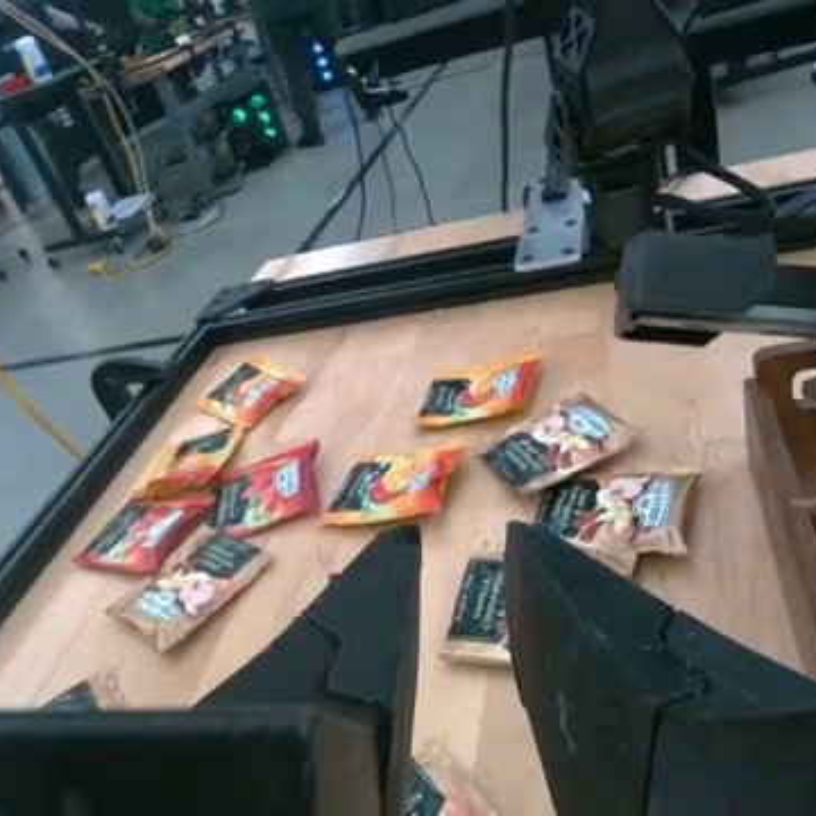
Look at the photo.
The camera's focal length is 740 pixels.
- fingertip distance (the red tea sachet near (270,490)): 35 cm
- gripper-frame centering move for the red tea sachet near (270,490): left: 8 cm and down: 14 cm
